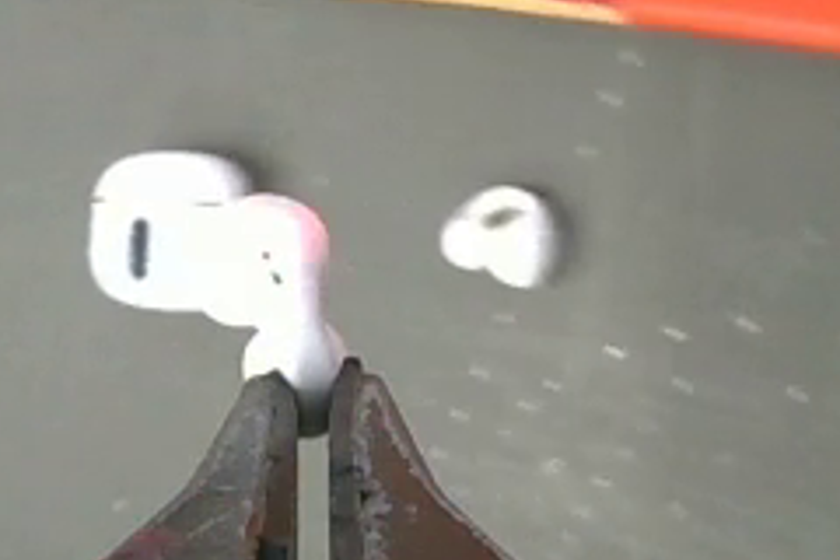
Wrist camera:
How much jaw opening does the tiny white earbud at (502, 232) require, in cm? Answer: The tiny white earbud at (502, 232): about 2.8 cm.
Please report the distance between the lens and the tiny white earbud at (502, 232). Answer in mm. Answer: Depth: 327 mm.
